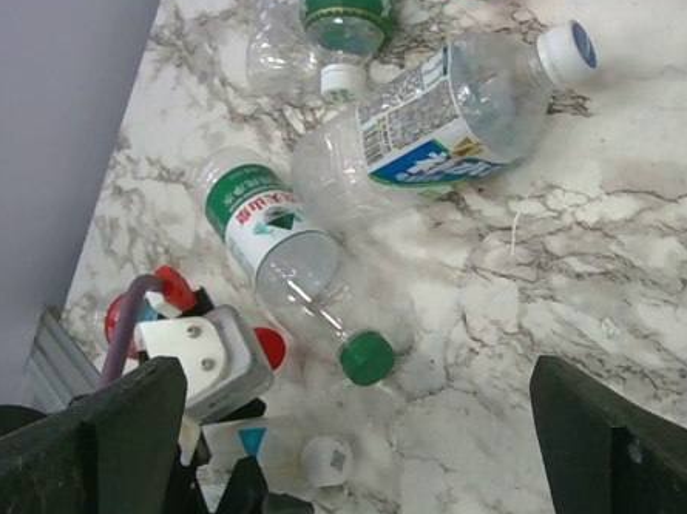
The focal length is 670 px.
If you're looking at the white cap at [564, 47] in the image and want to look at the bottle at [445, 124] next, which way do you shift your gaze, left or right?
left
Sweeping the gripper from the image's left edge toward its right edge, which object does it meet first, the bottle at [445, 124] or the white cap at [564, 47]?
the bottle
